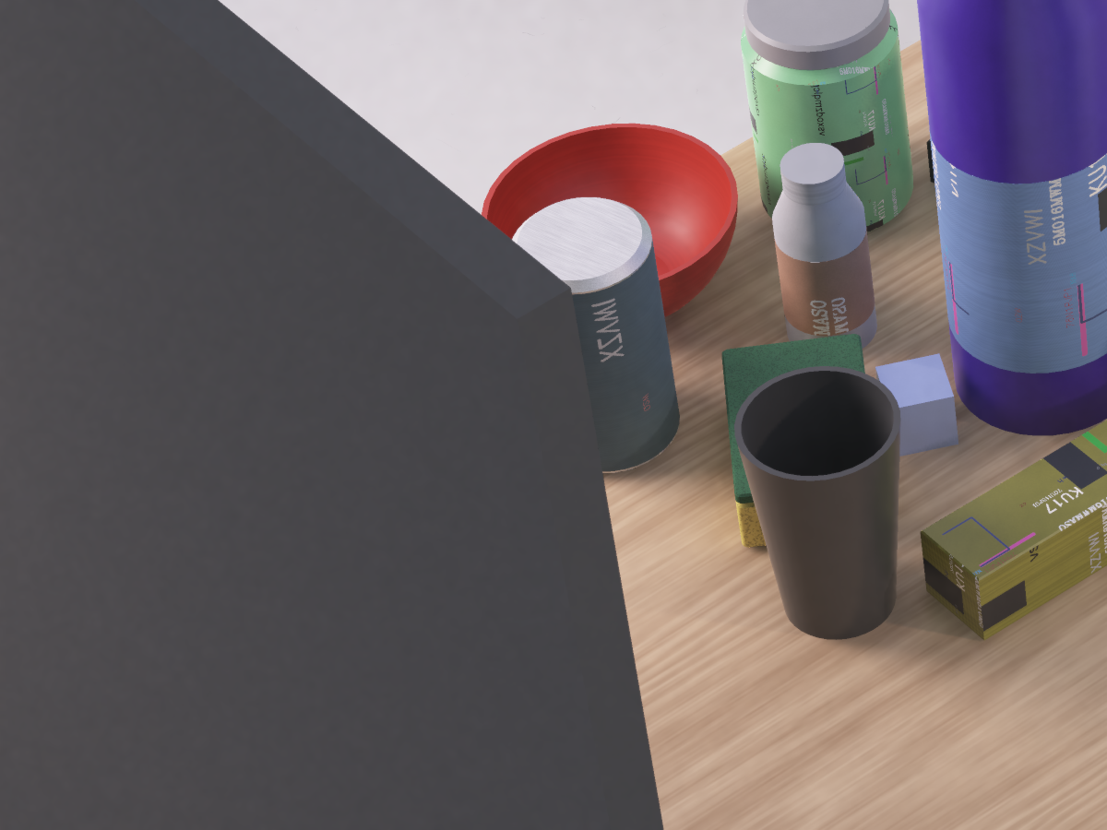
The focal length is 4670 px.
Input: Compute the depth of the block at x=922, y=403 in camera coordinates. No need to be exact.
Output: 2.2 m
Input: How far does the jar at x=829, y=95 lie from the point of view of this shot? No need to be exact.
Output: 2.2 m
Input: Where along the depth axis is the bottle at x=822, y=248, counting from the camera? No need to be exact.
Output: 2.2 m
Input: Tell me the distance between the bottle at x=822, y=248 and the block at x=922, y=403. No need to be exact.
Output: 0.1 m
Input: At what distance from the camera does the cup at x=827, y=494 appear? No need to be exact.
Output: 2.0 m
